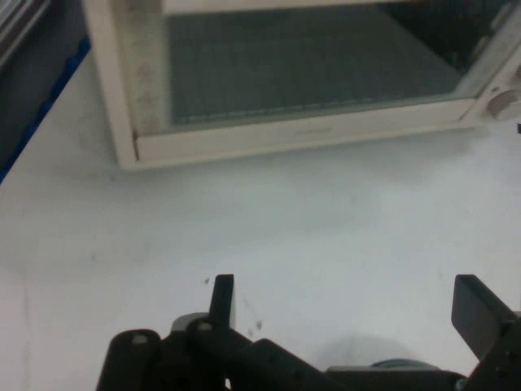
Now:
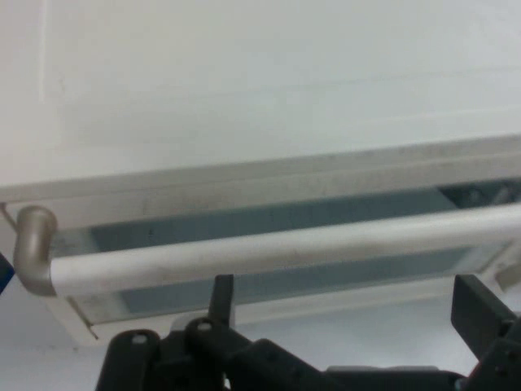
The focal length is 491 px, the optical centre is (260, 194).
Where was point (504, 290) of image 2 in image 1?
[496, 117]
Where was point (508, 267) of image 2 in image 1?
[500, 92]
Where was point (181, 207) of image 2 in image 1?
out of view
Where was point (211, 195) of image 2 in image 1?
out of view
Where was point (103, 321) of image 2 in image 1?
[149, 132]
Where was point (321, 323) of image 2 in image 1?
[335, 153]
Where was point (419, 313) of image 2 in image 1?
[420, 144]
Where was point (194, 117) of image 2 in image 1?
out of view
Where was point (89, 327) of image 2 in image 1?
[135, 141]
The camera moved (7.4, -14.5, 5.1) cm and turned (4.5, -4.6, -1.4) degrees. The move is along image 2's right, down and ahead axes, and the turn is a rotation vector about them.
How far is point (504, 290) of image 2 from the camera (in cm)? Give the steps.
In image 1: (496, 117)
Lens distortion: small
Without the rotation = (496, 117) rotated by (-4.5, 4.6, 1.4) degrees = (546, 160)
Disparity in y = 160 - 290 = -130 px
Pixels from centre = 160 - 194 = -34 px
Depth = (focal length * move down - pixels from centre * move ahead) / disparity = (491 * (-14.5) - (-34) * 5.1) / (-130) = (-7119.5 - (-173.4)) / (-130) = -6946.1 / (-130) = 53.4 cm
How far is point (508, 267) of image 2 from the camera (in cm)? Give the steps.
In image 1: (500, 92)
Lens distortion: small
Without the rotation = (500, 92) rotated by (-4.5, 4.6, 1.4) degrees = (549, 135)
Disparity in y = 135 - 267 = -132 px
Pixels from centre = 135 - 194 = -59 px
Depth = (focal length * move down - pixels from centre * move ahead) / disparity = (491 * (-14.5) - (-59) * 5.1) / (-132) = (-7119.5 - (-300.9)) / (-132) = -6818.6 / (-132) = 51.7 cm
